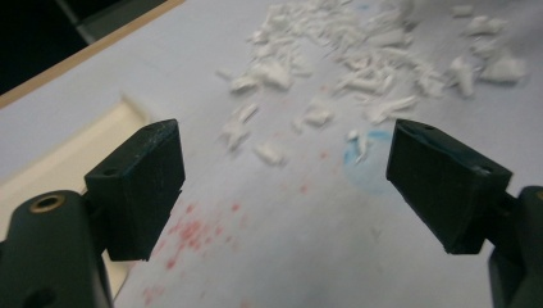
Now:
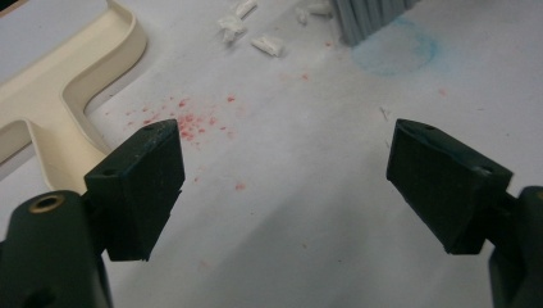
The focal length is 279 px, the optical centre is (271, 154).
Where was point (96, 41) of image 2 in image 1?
[109, 133]
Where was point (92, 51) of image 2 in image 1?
[105, 144]
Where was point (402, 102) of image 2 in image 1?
[391, 222]
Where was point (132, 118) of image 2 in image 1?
hidden
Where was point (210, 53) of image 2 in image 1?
[216, 156]
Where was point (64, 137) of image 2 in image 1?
hidden
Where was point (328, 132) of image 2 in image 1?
[325, 251]
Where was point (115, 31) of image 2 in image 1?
[127, 124]
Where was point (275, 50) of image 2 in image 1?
[276, 158]
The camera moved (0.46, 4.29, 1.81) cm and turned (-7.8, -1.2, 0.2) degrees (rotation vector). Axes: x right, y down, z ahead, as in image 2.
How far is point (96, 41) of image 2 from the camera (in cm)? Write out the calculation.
Match in image 1: (109, 133)
Lens distortion: small
Corrected for the turn = (109, 133) rotated by (7.8, 1.2, -0.2) degrees = (114, 95)
Parallax in y = 95 - 41 = 54 px
Pixels from centre = 95 - 154 = -59 px
Depth = (focal length · move down - pixels from centre · move ahead) / parallax = (279 · 4.29 - (-59) · 1.81) / 54 = (1196.91 - (-106.79)) / 54 = 1303.7 / 54 = 24.1 cm
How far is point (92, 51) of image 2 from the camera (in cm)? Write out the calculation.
Match in image 1: (105, 144)
Lens distortion: small
Corrected for the turn = (105, 144) rotated by (7.8, 1.2, -0.2) degrees = (110, 106)
Parallax in y = 106 - 51 = 55 px
Pixels from centre = 106 - 154 = -48 px
Depth = (focal length · move down - pixels from centre · move ahead) / parallax = (279 · 4.29 - (-48) · 1.81) / 55 = (1196.91 - (-86.88)) / 55 = 1283.79 / 55 = 23.3 cm
